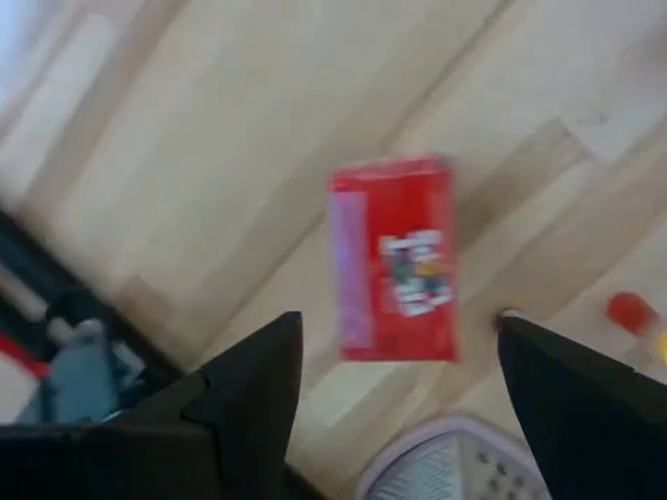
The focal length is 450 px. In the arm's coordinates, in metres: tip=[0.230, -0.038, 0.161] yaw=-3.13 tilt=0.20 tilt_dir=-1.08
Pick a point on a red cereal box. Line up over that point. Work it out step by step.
Red cereal box: at (391, 257)
Going straight down, the gripper lands at: (403, 293)
Error right in the picture: about -0.005 m
Error up in the picture: about 0.012 m
Picture right, in the arm's axes = (cos(yaw), sin(yaw)) = (cos(-3.13), sin(-3.13)) = (-1.000, -0.012)
Picture up, in the arm's axes = (-sin(yaw), cos(yaw)) = (0.012, -1.000)
Move = error right * picture right + error up * picture up = -0.005 * (-1.000, -0.012) + 0.012 * (0.012, -1.000) = (0.005, -0.012) m
New position = tip + move = (0.230, -0.038) + (0.005, -0.012) = (0.235, -0.050) m
Length of the move = sqrt(0.005^2 + (-0.012)^2) = 0.013 m
Lined up already (within 0.02 m)? 0.013 < 0.02, so yes
